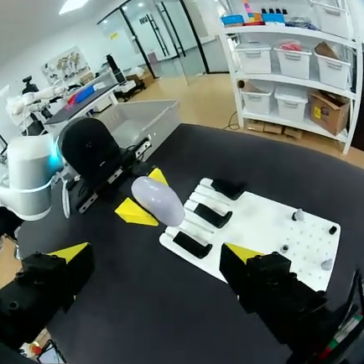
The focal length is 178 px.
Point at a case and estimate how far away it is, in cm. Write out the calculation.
Location: (158, 200)
Endpoints: (135, 179), (182, 219)
Apparent size = sqrt((182 - 135)^2 + (219 - 179)^2) = 62 px
Actual size ≈ 5.5 cm
Distance = focal length * actual size / apparent size = 178 * 5.5 / 62 = 15.8 cm
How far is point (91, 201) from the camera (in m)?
0.217
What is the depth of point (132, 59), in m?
3.784
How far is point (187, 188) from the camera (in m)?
0.368
